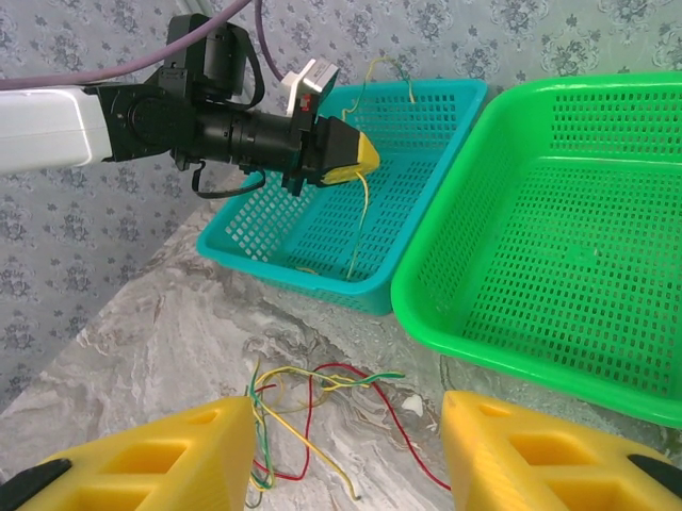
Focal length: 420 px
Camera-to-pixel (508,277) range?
442 mm.

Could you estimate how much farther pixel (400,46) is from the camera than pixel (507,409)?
Estimated 527 mm.

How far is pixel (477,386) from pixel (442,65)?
~449 mm

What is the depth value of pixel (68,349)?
Its depth is about 621 mm.

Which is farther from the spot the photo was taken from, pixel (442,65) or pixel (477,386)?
Pixel (442,65), by depth.

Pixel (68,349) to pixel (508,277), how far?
approx 627 mm

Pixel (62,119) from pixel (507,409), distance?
Looks like 343 mm.

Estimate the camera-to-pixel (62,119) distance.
About 297 mm from the camera.

